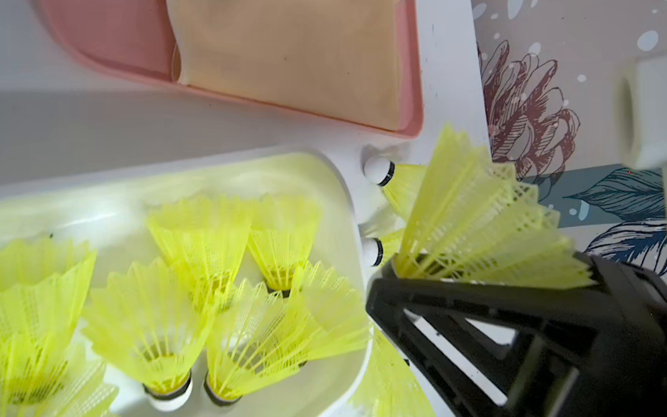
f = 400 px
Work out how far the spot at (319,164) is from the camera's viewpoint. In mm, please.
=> 269 mm
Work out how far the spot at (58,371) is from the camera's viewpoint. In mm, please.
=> 168 mm
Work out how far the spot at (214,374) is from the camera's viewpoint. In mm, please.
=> 228 mm
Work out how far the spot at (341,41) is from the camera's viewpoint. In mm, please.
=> 382 mm
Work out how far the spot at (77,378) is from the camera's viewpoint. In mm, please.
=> 174 mm
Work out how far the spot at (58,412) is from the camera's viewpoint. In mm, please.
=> 167 mm
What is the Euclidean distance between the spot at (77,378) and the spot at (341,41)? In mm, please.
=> 326 mm
